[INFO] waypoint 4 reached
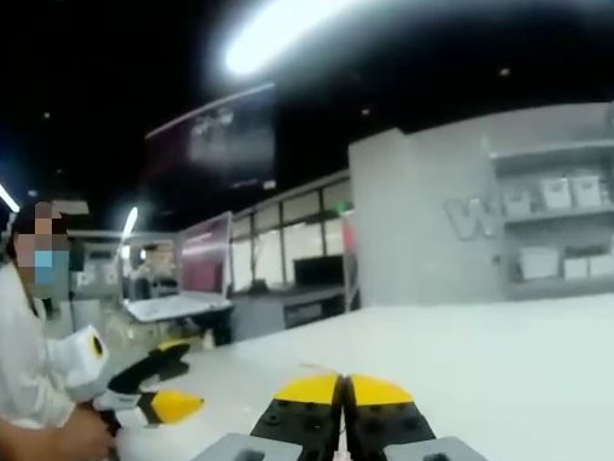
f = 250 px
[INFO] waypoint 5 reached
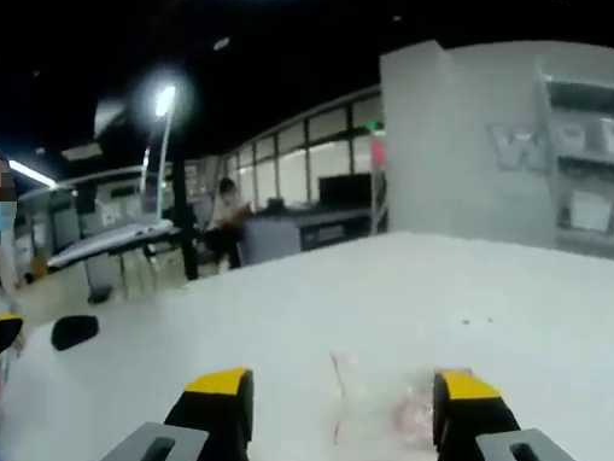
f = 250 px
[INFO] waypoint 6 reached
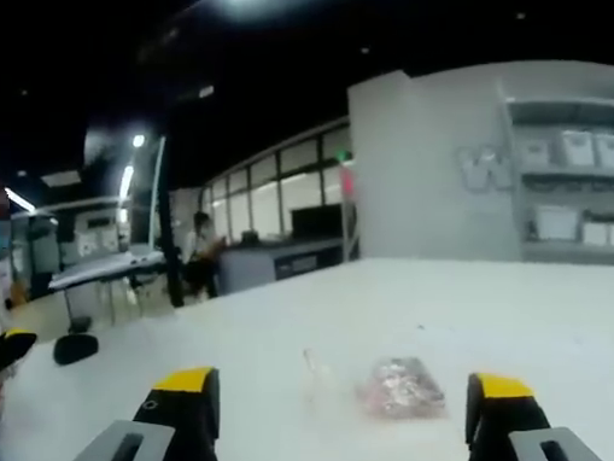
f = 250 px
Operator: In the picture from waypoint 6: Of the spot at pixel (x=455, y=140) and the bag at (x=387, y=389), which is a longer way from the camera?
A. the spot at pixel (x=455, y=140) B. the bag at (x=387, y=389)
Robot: A
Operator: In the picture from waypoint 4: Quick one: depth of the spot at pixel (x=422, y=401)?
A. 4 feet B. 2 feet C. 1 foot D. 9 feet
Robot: C
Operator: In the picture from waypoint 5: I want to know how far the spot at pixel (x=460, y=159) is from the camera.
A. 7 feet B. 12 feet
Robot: A
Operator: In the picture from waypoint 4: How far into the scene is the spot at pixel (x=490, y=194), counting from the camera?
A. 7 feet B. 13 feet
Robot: A
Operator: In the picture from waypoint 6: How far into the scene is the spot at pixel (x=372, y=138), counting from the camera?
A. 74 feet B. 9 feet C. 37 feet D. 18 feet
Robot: B
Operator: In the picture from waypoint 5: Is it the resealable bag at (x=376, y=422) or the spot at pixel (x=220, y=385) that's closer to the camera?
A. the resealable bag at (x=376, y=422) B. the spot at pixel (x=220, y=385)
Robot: B
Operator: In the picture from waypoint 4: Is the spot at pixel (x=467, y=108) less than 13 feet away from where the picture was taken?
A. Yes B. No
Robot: A
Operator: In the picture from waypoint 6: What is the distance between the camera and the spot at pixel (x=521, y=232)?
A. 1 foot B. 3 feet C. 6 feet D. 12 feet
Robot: C
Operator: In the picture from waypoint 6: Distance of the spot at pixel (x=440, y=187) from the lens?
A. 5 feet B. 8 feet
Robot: B
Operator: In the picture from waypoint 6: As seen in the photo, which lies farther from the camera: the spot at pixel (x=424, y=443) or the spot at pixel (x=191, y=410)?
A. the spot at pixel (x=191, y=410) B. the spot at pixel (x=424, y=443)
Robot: B
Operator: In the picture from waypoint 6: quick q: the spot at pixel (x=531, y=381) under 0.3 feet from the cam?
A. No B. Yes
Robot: A
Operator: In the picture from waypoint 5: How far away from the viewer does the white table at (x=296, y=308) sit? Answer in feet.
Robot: 1 foot.
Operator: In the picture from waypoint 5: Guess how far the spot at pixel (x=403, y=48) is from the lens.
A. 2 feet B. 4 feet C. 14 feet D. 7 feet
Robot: D
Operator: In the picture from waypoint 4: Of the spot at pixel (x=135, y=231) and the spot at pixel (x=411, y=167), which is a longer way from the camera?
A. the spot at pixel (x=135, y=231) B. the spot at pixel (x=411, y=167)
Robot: A
